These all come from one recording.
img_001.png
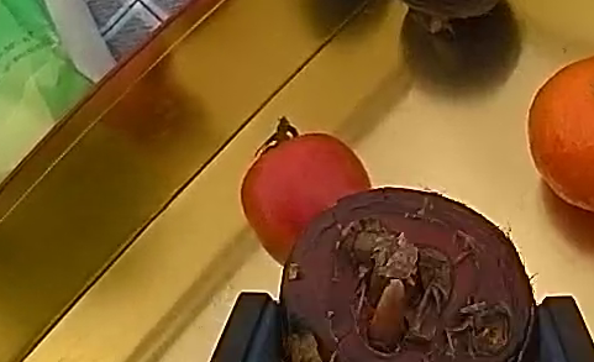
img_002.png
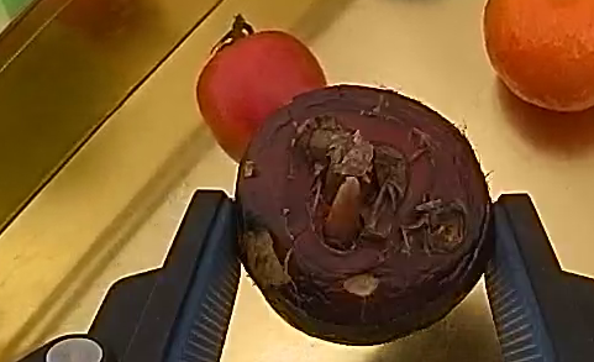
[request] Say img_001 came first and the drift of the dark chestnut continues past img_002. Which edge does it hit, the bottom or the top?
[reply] the top
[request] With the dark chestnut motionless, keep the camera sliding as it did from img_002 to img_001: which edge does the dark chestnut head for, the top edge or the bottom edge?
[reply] the bottom edge
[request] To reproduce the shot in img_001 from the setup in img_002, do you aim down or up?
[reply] up
